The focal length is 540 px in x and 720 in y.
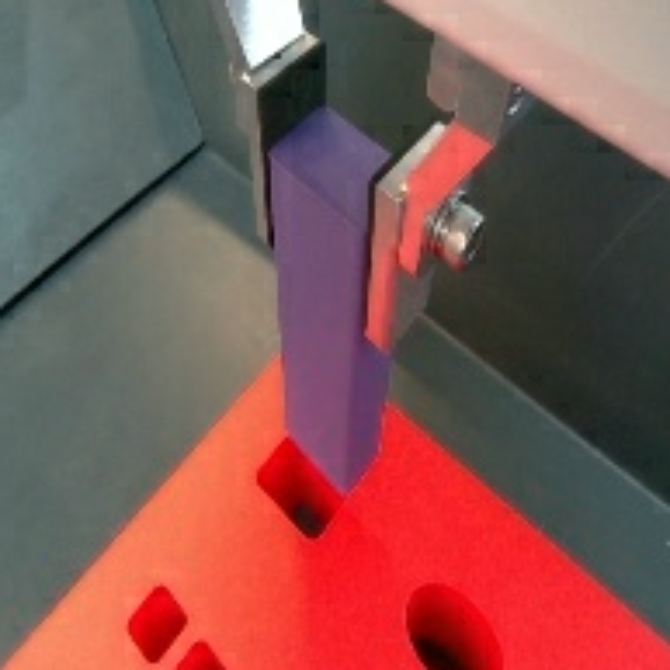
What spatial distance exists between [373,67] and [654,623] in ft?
0.836

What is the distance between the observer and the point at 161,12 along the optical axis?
1.373ft

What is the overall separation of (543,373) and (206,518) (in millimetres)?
185

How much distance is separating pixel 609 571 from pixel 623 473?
4.3 centimetres

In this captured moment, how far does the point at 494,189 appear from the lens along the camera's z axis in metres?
0.279

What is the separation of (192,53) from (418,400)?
0.260m

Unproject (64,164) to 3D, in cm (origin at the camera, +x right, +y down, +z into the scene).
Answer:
(-19.2, -9.0, 37.8)

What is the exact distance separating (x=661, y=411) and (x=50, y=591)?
0.991 ft

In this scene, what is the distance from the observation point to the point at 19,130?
0.366 metres

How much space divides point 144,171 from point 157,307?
10.1cm

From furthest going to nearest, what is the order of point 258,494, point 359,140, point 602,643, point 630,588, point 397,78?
1. point 397,78
2. point 630,588
3. point 258,494
4. point 602,643
5. point 359,140

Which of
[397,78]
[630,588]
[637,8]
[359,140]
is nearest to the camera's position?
[637,8]

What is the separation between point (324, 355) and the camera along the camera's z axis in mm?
160

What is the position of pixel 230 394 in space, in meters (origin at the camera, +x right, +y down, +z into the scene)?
(-0.061, 0.026, 0.312)

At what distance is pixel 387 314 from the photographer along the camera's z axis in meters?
0.131

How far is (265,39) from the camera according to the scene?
0.126 metres

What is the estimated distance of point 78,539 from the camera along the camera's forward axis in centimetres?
26.9

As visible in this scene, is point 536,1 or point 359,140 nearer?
point 536,1

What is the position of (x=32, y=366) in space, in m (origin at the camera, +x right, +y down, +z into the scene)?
(-0.189, 0.015, 0.328)

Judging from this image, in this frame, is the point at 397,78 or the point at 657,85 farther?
the point at 397,78

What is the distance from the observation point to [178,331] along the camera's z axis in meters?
0.337

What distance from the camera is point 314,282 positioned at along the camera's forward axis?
0.145m

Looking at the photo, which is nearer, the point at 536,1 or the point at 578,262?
the point at 536,1
